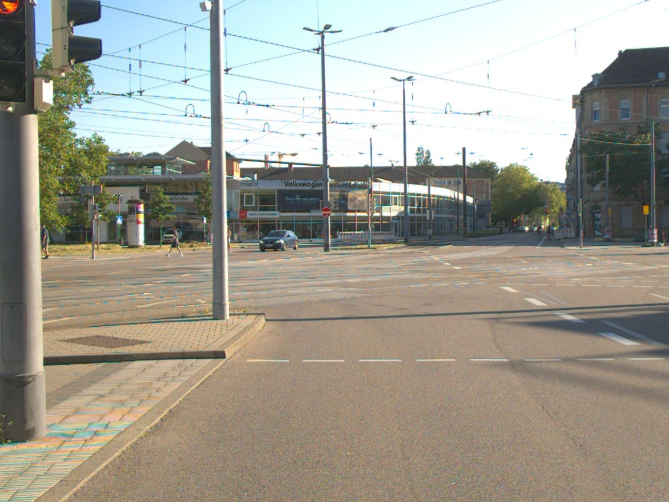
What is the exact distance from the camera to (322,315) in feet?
50.8

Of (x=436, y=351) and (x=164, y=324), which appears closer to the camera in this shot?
(x=436, y=351)

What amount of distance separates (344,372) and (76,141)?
2855 inches

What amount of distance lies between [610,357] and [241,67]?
14.1m

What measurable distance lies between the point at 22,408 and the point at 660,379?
640 centimetres

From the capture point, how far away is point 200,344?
10.6m

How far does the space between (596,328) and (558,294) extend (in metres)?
5.69

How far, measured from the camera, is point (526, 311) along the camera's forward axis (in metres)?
16.6

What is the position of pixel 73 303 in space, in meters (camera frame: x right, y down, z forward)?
(-5.59, 1.08, 18.53)

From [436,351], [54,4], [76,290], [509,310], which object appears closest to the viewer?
[54,4]

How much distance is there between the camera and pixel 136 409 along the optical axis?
7343 mm

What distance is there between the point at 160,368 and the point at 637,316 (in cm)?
982

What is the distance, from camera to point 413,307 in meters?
17.2

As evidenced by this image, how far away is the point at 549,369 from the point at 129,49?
19.7 metres

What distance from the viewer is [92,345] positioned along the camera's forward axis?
10969 millimetres

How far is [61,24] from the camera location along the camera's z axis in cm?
618

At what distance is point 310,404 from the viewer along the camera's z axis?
767 cm

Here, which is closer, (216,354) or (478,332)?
(216,354)

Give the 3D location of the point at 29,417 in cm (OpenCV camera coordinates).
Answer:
(-220, 114, 627)

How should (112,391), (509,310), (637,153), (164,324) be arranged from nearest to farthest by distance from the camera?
(112,391)
(164,324)
(509,310)
(637,153)

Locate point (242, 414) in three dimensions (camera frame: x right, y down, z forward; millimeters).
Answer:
(-787, 1336, 7353)

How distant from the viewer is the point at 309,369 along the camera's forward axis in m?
9.58

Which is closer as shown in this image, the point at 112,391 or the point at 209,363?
the point at 112,391
